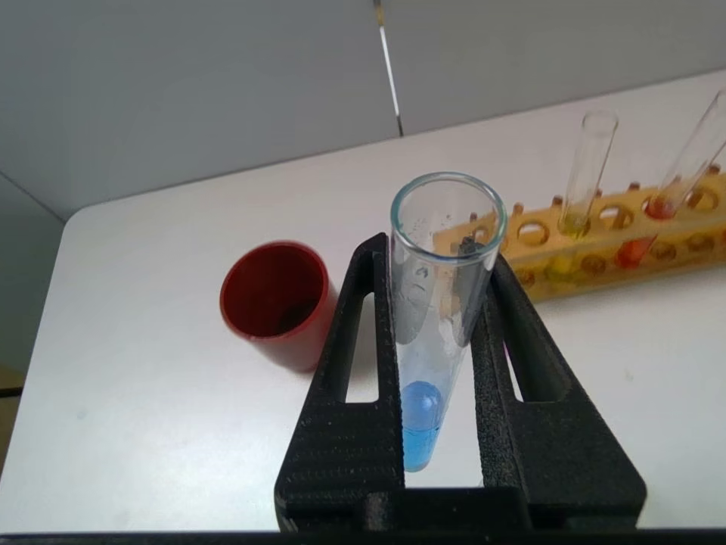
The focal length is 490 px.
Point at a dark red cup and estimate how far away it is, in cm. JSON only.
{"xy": [279, 297], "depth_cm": 41.9}
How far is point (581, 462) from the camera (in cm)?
7.1
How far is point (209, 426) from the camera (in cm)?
40.7
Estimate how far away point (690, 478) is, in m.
0.334
